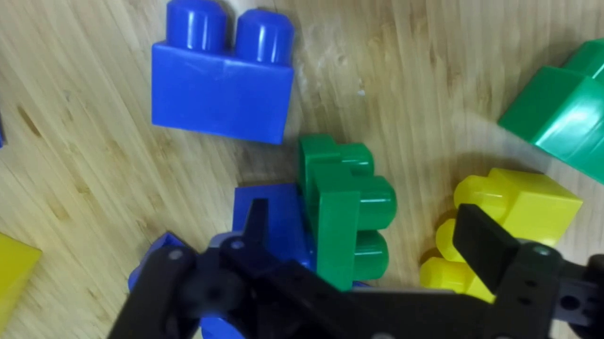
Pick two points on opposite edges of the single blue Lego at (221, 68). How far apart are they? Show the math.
Physical span ≈ 6.2 cm
Edge pixels: (151, 57), (292, 80)
Apparent span = sqrt((292 - 151)^2 + (80 - 57)^2) = 143 px
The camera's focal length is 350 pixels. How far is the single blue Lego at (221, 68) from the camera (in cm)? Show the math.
Depth = focal length * physical span / apparent span = 350 * 6.2 / 143 = 15.2 cm
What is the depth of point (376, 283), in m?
0.262
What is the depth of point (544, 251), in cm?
11.4
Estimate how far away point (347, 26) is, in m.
0.178
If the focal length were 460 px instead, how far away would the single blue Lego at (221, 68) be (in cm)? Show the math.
Depth = focal length * physical span / apparent span = 460 * 6.2 / 143 = 19.9 cm
